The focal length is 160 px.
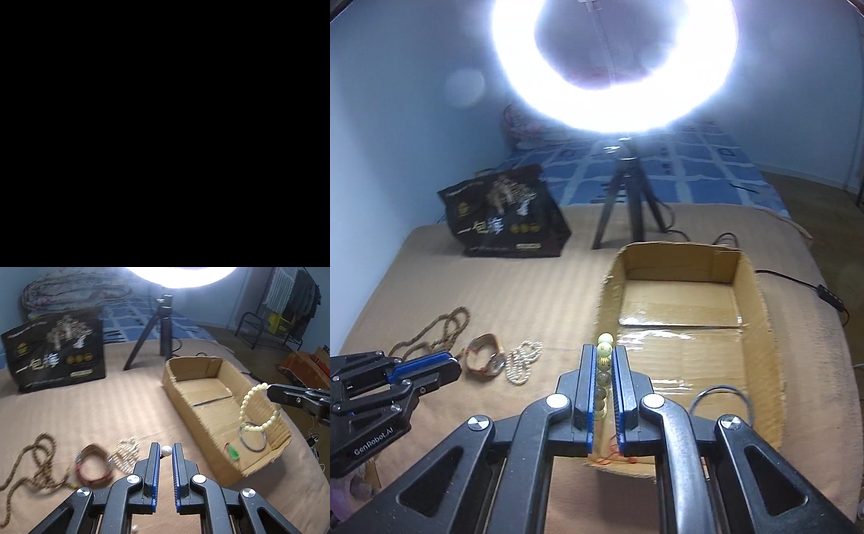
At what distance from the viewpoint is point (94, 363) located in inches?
12.57

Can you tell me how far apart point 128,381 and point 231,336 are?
71.00 inches

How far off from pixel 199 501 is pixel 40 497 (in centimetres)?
24.0

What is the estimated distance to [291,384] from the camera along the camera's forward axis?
125.6 centimetres

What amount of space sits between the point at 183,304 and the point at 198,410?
164.4 centimetres

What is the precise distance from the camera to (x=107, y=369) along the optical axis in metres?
0.38

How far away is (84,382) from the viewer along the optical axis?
0.33 m

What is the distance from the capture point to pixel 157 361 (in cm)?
43.5

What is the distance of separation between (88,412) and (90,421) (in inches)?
0.86

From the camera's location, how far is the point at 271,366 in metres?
1.42

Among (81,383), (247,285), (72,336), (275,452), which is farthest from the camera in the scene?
(247,285)

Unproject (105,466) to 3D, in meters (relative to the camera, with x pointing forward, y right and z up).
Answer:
(0.215, -0.090, -0.098)

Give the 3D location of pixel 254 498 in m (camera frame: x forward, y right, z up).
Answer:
(0.054, 0.040, -0.044)

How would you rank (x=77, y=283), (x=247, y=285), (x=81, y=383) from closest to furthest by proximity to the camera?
(x=81, y=383) → (x=77, y=283) → (x=247, y=285)

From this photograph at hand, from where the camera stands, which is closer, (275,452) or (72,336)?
(275,452)

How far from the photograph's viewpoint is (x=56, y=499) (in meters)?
0.16

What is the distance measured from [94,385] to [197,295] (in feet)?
5.66

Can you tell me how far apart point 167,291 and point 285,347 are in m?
3.12

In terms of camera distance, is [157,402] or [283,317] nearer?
[157,402]

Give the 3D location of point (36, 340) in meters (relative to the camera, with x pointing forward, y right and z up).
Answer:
(0.235, -0.263, 0.126)

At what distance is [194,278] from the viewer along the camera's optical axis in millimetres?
242

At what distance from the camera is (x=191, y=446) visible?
26.5 centimetres

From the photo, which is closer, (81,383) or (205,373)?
(81,383)
